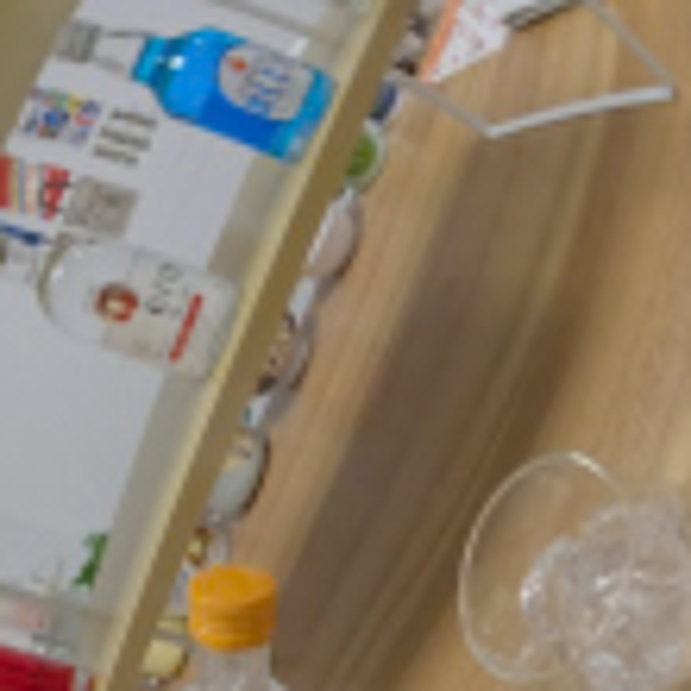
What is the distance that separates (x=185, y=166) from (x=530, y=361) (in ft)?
6.112

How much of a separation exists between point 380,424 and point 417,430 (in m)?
0.055

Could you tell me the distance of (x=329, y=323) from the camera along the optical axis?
601 millimetres

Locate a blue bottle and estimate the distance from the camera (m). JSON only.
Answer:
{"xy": [223, 84], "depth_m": 0.168}

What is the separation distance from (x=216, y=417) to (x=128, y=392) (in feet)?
6.235

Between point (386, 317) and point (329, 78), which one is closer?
point (329, 78)

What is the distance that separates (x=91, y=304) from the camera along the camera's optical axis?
16.7 centimetres

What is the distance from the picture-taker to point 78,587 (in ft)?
4.407

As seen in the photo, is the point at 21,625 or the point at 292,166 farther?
the point at 21,625

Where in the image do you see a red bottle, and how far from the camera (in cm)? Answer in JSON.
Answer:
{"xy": [21, 687], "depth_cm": 17.2}

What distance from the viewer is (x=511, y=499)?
157 mm

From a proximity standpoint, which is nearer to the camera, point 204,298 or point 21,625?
point 204,298

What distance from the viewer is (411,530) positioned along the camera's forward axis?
1.043 feet

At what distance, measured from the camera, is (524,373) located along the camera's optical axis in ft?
0.947

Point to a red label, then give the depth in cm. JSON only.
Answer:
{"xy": [116, 304], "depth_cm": 16.9}

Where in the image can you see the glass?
(606, 593)

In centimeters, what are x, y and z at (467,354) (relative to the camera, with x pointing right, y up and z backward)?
(7.8, -0.3, -34.4)

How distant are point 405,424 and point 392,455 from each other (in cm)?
2.3

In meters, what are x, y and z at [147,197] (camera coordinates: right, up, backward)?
(-0.677, 0.565, -1.862)

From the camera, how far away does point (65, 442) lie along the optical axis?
184.2 centimetres

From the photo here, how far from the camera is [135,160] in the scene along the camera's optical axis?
1831 mm
